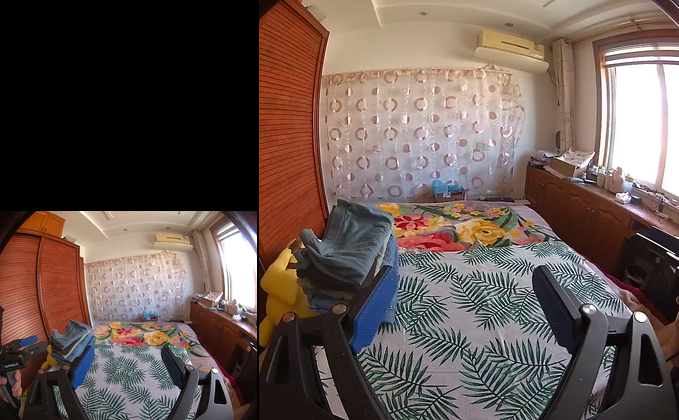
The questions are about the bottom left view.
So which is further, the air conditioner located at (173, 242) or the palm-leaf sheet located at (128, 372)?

The air conditioner.

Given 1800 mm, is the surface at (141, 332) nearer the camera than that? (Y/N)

Y.

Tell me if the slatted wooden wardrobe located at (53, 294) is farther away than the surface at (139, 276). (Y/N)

N.

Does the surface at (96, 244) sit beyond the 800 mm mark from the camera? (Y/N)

Y.

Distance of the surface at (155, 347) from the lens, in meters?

Around 0.527 m.

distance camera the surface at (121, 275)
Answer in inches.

Around 79.2 in.

